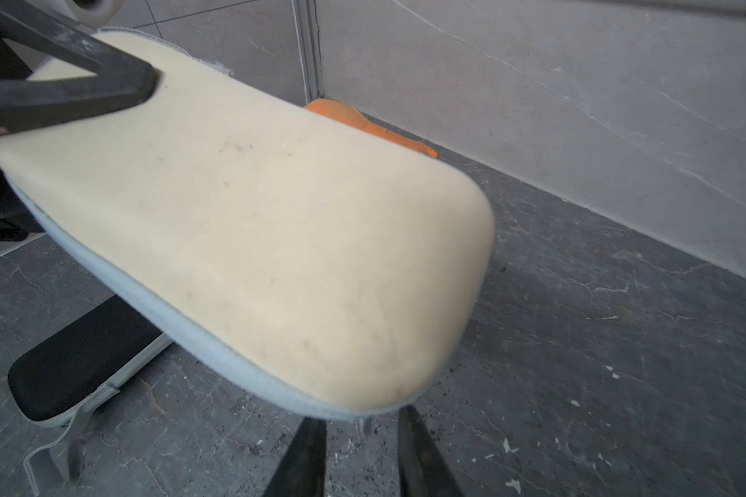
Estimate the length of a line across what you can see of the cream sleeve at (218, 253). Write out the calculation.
Physical span: about 8.7 cm
Edge pixels: (179, 345), (285, 101)
Span in pixels = sqrt((285 - 179)^2 + (345 - 101)^2) = 266 px
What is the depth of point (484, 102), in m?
0.463
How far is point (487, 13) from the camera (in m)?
0.402
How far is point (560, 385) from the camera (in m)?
0.275
